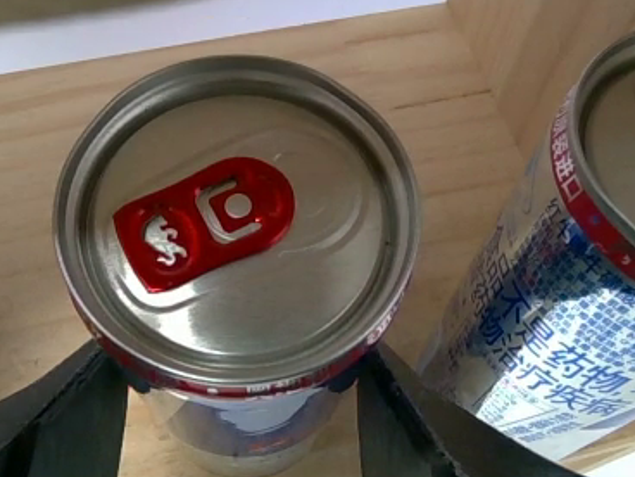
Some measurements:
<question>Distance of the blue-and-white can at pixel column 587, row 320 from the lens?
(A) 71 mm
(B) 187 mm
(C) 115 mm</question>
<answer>(C)</answer>
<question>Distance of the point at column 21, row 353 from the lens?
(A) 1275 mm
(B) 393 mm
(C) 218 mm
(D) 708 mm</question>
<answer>(C)</answer>
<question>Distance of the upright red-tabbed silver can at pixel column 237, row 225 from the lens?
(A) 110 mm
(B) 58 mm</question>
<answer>(A)</answer>
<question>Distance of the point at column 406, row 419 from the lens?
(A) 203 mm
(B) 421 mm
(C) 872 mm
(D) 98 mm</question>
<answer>(D)</answer>
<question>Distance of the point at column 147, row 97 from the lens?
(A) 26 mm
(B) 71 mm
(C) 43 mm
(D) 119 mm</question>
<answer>(D)</answer>
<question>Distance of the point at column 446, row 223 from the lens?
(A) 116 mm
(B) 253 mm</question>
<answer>(B)</answer>
